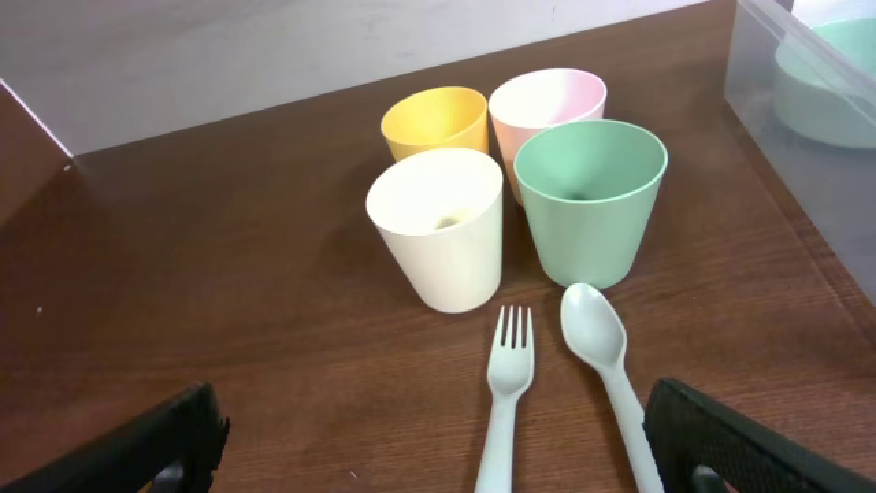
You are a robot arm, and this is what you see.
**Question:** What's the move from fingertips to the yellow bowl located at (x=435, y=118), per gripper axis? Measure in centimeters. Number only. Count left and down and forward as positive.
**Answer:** (0.4, -1.0, 28.4)

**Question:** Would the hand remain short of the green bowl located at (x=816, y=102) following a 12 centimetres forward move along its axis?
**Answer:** Yes.

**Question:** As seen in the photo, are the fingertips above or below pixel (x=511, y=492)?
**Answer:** Above.

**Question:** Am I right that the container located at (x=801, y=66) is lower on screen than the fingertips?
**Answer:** No.

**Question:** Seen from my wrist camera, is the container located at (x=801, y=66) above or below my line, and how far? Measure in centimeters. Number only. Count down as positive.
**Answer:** -5.5

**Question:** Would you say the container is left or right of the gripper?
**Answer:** right

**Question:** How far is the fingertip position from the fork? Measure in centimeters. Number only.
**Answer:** 16.7

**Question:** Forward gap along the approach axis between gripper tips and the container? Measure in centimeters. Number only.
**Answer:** 19.4

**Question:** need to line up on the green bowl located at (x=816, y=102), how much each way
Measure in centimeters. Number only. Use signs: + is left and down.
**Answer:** (-19.9, -3.9)

